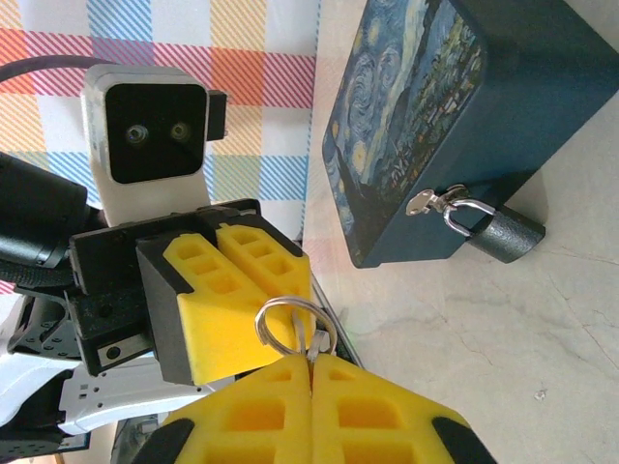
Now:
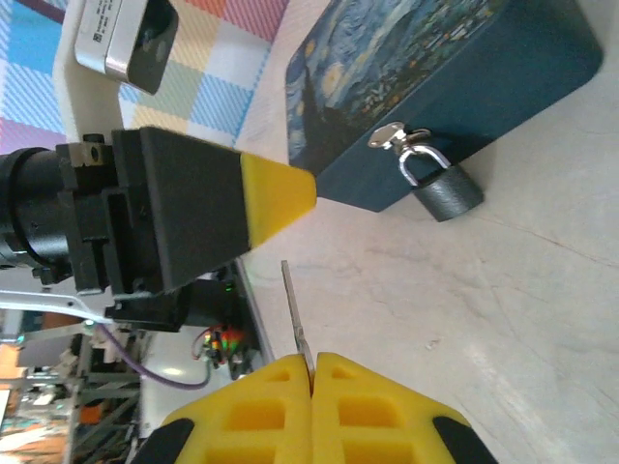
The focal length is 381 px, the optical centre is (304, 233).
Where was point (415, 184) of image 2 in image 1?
[468, 234]
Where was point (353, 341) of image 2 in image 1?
[460, 395]
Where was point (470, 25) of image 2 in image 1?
[458, 98]
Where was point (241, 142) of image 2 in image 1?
[309, 205]
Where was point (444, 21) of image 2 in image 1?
[435, 96]
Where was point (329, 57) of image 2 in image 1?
[352, 136]
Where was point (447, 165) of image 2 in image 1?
[492, 212]
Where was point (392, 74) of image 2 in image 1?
[406, 150]
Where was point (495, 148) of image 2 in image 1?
[541, 177]
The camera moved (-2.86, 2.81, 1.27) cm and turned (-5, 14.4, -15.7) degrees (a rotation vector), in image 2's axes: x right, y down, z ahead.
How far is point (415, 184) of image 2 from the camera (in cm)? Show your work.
Match in image 1: (468, 234)
Lens distortion: small
Corrected for the turn = (468, 234) rotated by (5, -14.4, 15.7) degrees = (363, 231)
Shift in x = 363 − 415 = -52 px
Pixels from centre = 363 − 304 = 59 px
Depth = (focal length × move right − pixels from centre × move ahead) ÷ shift = (381 × (-2.86) − 59 × 1.27) ÷ (-52) = (-1089.66 − 74.93) ÷ (-52) = -1164.59 ÷ (-52) = 22.4 cm
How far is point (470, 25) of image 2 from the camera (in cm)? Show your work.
Match in image 1: (458, 98)
Lens distortion: small
Corrected for the turn = (458, 98) rotated by (5, -14.4, 15.7) degrees = (392, 104)
Shift in y = 104 − 25 = 79 px
Pixels from centre = 104 − 233 = -129 px
Depth = (focal length × move down − pixels from centre × move ahead) ÷ shift = (381 × 2.81 − (-129) × 1.27) ÷ 79 = (1070.61 − (-163.83)) ÷ 79 = 1234.44 ÷ 79 = 15.6 cm
